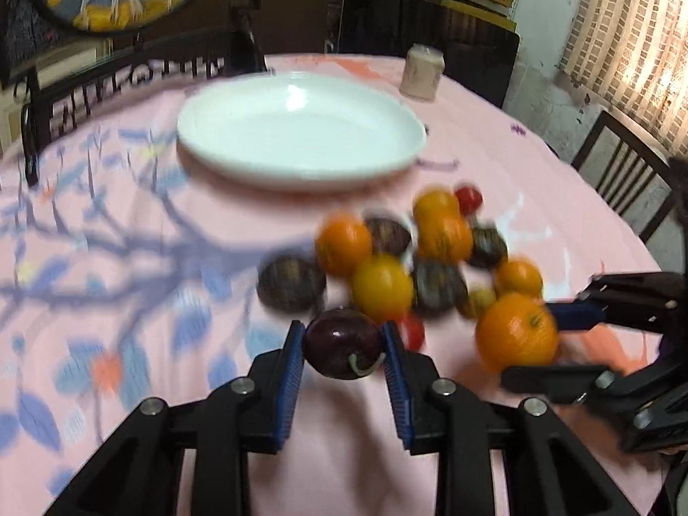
Q: Report the vector from the camera to the dark purple plum as three numbers in meters, with axes x right, y up, z backward.
A: (0.000, -0.035, -0.106)
Q: If the camera's axes are x right, y up, z backward, what are the coordinates of the pale cup relative to the camera, in meters?
A: (0.129, 0.290, -0.427)
